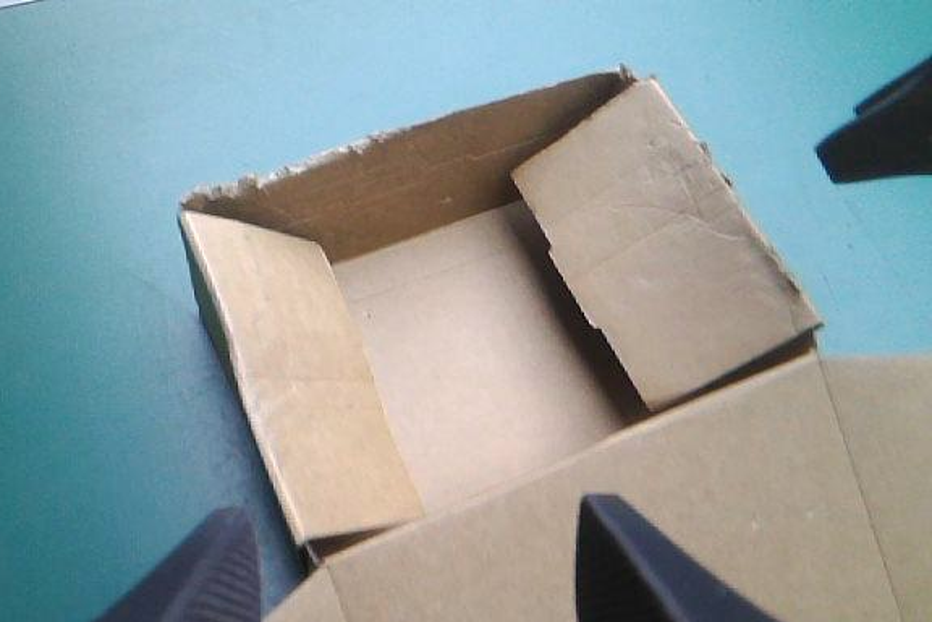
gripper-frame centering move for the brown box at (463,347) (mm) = right by 36, then down by 100
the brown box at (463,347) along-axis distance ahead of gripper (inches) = 14.0
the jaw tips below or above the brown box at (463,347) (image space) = below
